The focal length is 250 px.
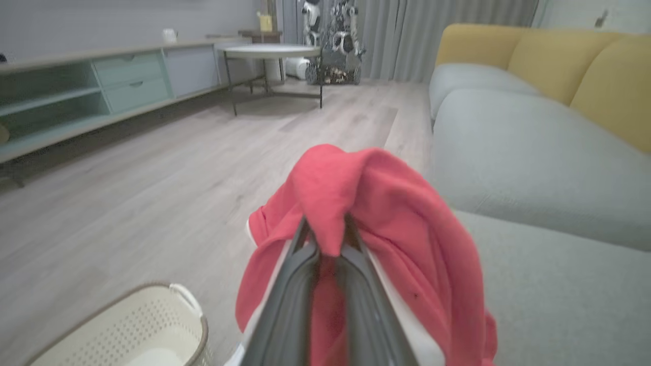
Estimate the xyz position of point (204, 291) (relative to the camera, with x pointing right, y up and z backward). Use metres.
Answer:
(-0.338, -0.272, -0.684)

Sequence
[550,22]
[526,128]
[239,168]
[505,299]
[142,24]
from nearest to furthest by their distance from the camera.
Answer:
[505,299], [526,128], [239,168], [142,24], [550,22]

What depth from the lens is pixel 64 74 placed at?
129.7 cm

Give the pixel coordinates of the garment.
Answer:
[356,203]

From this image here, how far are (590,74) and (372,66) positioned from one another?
268.7cm

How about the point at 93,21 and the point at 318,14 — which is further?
the point at 318,14

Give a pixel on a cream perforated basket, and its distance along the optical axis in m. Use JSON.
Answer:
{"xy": [127, 330], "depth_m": 0.523}

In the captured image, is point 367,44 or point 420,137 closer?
point 420,137

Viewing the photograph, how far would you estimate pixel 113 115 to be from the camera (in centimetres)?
140.5

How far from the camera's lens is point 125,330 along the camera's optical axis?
0.520 m

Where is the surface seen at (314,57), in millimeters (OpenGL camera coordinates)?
(-138, 1645, -2974)

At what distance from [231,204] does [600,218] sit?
1.071m

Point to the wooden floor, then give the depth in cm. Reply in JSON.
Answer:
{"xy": [127, 193], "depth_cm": 107.0}

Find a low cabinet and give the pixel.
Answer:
(76,96)

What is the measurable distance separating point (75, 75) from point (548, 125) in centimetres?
220.9

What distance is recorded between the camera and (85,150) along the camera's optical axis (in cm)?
142.6

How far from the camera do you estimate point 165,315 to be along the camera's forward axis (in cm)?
56.8

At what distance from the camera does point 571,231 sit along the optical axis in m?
0.466

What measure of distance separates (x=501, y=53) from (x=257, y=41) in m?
2.286

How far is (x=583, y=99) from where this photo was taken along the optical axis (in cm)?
110.7

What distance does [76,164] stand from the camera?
4.199 ft

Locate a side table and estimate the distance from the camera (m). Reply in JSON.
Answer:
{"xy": [271, 54], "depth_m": 1.692}
